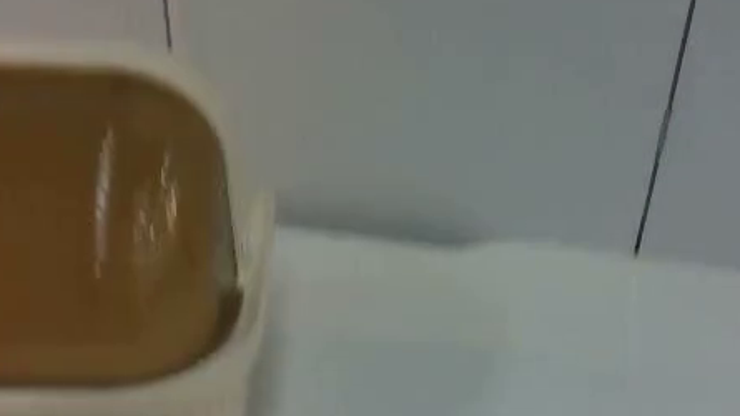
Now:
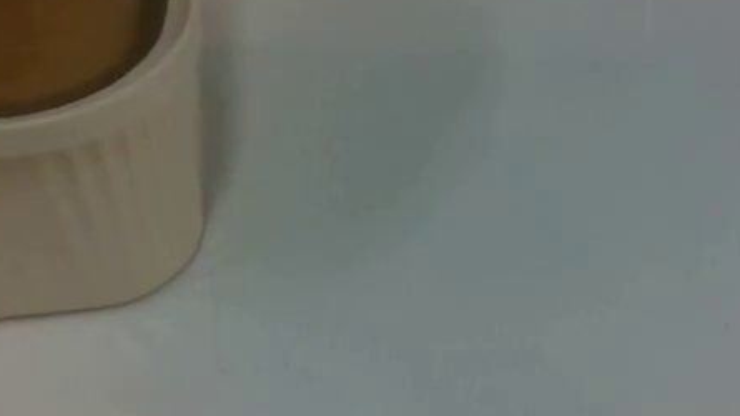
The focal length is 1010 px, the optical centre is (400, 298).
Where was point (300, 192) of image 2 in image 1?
out of view
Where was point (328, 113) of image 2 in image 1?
[354, 396]
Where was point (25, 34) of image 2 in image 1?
[130, 327]
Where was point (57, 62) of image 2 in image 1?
[150, 350]
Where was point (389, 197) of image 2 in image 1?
out of view
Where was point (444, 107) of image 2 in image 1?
[453, 399]
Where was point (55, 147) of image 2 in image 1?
[138, 415]
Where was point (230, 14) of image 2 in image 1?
[281, 304]
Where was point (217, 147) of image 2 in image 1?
out of view
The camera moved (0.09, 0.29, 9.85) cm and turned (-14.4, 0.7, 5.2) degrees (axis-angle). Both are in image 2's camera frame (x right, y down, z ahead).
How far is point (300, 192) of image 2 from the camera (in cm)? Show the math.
In image 1: out of view, so can't triangulate
Depth ≈ 55.2 cm
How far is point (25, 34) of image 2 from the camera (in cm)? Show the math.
In image 1: (130, 327)
Lens distortion: small
With the camera's turn undone = (130, 327) rotated by (14.4, -0.7, -5.2) degrees = (103, 95)
Parallax in x = 103 - 25 = 78 px
Pixels from centre = 103 - 400 = -297 px
Depth = (focal length × move right - pixels from centre × move ahead) / parallax = (1010 × 0.09 - (-297) × 9.85) / 78 = (90.9 - (-2925.45)) / 78 = 3016.35 / 78 = 38.7 cm
